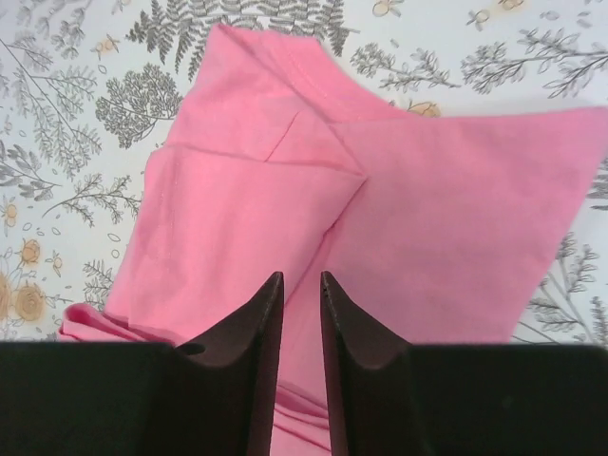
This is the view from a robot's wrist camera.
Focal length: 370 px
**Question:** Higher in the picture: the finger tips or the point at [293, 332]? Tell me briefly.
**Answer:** The finger tips are higher in the picture.

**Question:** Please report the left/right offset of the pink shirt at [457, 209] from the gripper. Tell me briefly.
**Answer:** 7.9 cm to the right, approximately.

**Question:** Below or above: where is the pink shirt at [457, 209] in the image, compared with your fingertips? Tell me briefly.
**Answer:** In the image, the pink shirt at [457, 209] is above the fingertips.

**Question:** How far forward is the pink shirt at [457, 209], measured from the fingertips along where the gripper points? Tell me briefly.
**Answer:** 4.9 cm along the approach axis.

